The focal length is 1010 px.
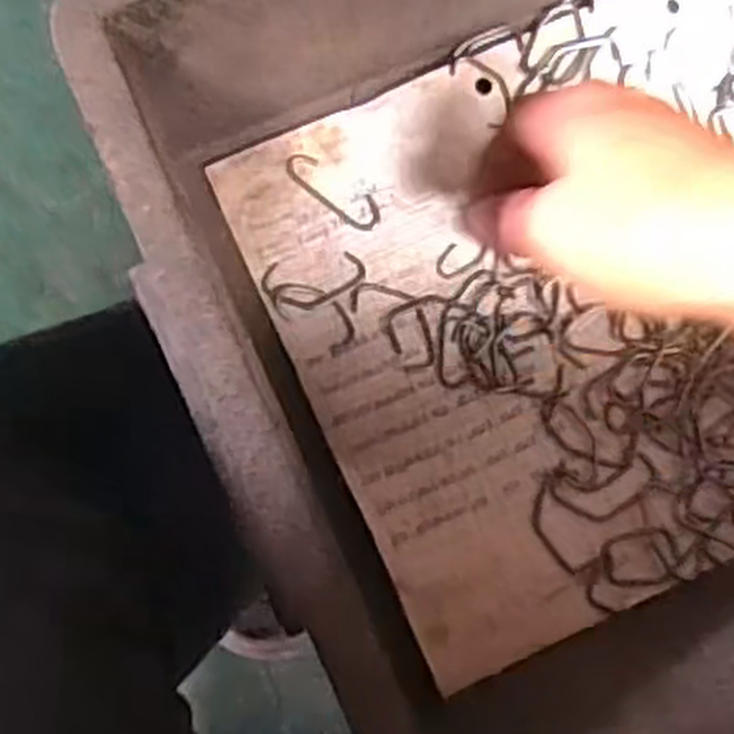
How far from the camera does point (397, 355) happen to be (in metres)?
0.37

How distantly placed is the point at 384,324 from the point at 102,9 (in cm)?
15.3

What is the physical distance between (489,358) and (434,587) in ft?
0.28

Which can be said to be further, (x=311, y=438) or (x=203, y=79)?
(x=311, y=438)

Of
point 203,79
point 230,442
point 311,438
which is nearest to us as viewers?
point 230,442

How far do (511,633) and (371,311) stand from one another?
0.13 metres

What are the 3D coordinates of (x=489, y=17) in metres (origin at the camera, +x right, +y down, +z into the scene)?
(0.044, -0.125, 0.364)

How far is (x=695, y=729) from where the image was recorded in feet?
0.81

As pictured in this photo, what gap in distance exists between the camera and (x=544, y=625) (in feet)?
1.17

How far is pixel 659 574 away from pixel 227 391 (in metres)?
0.19

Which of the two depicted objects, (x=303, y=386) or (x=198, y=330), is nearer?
(x=198, y=330)

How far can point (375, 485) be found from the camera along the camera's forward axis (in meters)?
0.36

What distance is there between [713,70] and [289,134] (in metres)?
0.16

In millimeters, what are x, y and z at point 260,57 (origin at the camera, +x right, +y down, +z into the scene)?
(-33, -96, 313)

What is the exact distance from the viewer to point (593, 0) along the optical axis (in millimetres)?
376

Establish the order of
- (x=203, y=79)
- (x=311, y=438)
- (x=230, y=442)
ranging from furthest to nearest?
(x=311, y=438) > (x=203, y=79) > (x=230, y=442)

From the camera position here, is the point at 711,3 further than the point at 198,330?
Yes

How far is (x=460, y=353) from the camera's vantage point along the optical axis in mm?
370

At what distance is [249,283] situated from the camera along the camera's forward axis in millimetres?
365

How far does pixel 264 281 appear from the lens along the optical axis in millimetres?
364

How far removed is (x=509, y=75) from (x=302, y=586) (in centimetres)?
21.9

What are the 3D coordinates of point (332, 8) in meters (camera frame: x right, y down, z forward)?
(-0.010, -0.107, 0.302)

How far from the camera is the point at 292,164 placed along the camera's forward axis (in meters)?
0.36
